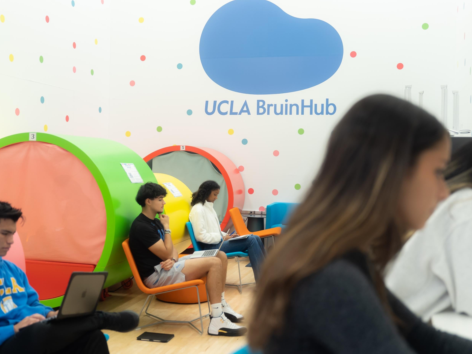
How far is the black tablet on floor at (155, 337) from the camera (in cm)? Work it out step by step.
Endpoints: (138, 336), (171, 339)
Real size ≈ 26.8 cm
Apparent size = √((171 − 138)² + (339 − 336)²) = 33 px
Focal length ≈ 440 px
Distance = focal length × real size ÷ apparent size = 440 × 26.8 ÷ 33 = 357.3 cm
